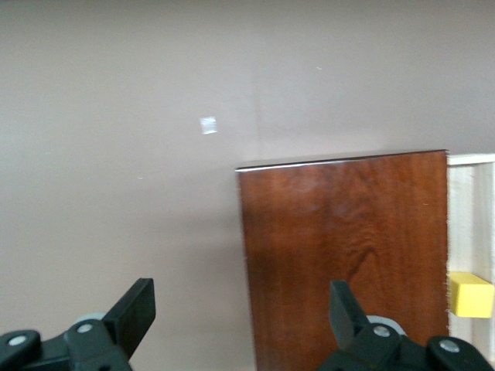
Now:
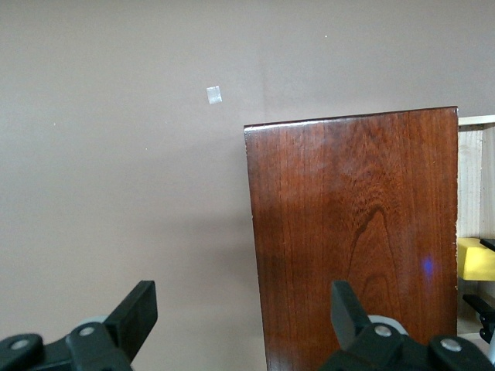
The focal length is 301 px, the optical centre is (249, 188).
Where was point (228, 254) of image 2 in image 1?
[222, 283]
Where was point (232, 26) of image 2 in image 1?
[226, 58]
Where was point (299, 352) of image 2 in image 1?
out of view
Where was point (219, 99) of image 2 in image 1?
[213, 129]
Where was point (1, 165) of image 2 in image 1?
out of view
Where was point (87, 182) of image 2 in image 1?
[81, 211]
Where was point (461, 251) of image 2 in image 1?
[453, 288]
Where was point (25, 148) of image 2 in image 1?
[18, 176]
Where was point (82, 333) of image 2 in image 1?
on the gripper
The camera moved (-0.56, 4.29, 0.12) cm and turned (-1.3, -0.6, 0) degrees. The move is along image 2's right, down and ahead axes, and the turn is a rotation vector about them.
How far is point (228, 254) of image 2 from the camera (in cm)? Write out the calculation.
Same point in image 1: (222, 283)
Lens distortion: small
Corrected for the turn = (222, 283) rotated by (1.3, 0.6, 0) degrees = (225, 275)
Shift in y = 275 − 254 = 21 px
Pixels from centre = 275 − 188 = 87 px
Depth = (focal length × move down − pixels from centre × move ahead) ÷ shift = (301 × 4.29 − 87 × 0.12) ÷ 21 = (1291.29 − 10.44) ÷ 21 = 1280.85 ÷ 21 = 61.0 cm
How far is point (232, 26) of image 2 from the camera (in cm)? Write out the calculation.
Same point in image 1: (226, 58)
Lens distortion: small
Corrected for the turn = (226, 58) rotated by (1.3, 0.6, 0) degrees = (229, 50)
Shift in y = 50 − 26 = 24 px
Pixels from centre = 50 − 188 = -138 px
Depth = (focal length × move down − pixels from centre × move ahead) ÷ shift = (301 × 4.29 − (-138) × 0.12) ÷ 24 = (1291.29 − (-16.56)) ÷ 24 = 1307.85 ÷ 24 = 54.5 cm
